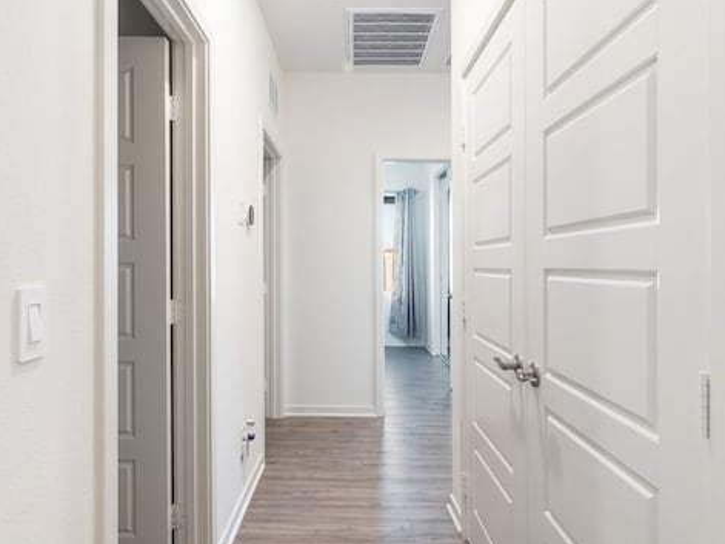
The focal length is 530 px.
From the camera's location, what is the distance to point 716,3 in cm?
73

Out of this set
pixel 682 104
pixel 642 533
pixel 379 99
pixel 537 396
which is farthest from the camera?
pixel 379 99

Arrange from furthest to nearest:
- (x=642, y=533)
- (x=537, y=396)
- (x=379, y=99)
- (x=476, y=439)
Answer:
(x=379, y=99), (x=476, y=439), (x=537, y=396), (x=642, y=533)

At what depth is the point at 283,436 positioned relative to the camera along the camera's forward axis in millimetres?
3765

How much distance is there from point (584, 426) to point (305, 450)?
2566mm

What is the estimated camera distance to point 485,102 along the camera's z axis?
2026mm

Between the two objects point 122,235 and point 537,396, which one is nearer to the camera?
point 537,396

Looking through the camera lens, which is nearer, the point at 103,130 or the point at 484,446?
the point at 103,130

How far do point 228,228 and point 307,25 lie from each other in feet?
5.73

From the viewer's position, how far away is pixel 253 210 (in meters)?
2.94

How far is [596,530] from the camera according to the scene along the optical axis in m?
1.18

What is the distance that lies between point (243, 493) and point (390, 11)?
9.27 feet

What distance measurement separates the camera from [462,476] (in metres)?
2.45

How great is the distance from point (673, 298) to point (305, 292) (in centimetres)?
350

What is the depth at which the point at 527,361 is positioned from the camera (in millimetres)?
1591

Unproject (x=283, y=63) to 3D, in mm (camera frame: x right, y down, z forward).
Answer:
(-611, -1615, 4020)

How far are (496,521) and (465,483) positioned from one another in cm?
46

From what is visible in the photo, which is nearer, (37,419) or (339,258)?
(37,419)

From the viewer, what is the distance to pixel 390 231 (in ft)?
29.4

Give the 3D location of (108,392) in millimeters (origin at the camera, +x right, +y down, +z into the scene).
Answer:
(-541, 254, 1116)

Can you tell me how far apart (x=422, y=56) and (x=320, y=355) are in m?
2.41

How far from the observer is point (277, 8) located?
3.16m

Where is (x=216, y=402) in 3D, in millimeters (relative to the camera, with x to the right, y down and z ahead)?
(-584, 519, 2107)
